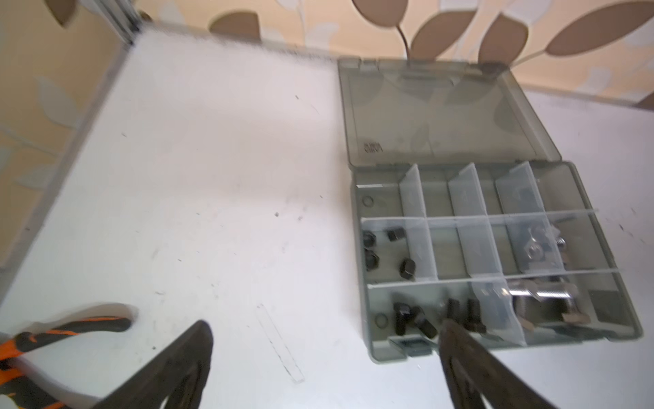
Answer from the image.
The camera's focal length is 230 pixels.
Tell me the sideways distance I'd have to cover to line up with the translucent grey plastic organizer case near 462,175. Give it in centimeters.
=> right: 18.0 centimeters
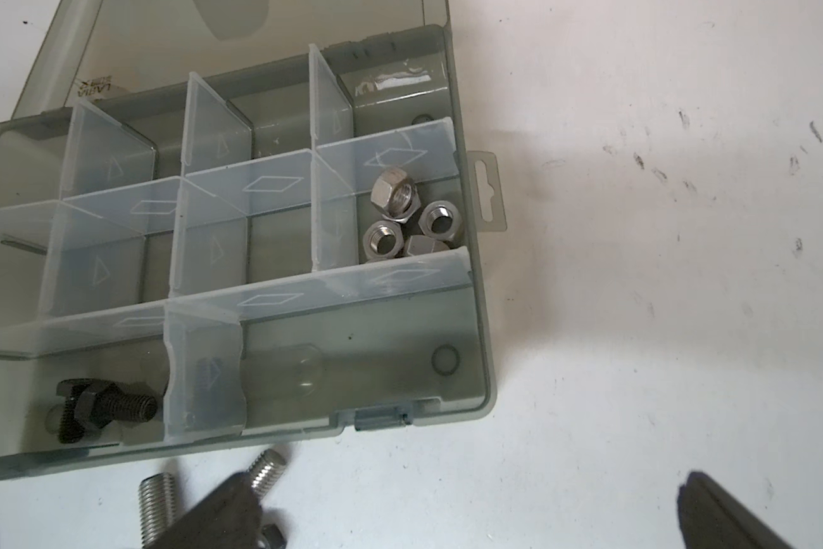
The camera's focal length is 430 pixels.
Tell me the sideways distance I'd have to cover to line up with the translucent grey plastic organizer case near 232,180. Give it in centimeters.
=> left: 12.8 centimeters
